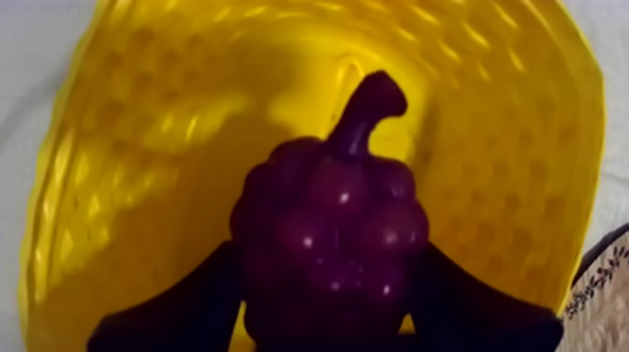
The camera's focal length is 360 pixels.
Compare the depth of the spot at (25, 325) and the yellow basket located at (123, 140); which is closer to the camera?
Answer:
the spot at (25, 325)
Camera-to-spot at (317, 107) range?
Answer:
8.3 inches
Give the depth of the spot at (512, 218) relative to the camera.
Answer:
5.7 inches
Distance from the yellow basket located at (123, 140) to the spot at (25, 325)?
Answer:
3.4 inches
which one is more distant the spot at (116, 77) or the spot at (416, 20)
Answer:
the spot at (416, 20)
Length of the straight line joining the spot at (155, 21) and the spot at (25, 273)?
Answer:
4.3 inches
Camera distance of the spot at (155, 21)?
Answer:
5.0 inches
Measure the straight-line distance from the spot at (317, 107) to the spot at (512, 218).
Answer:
4.9 inches
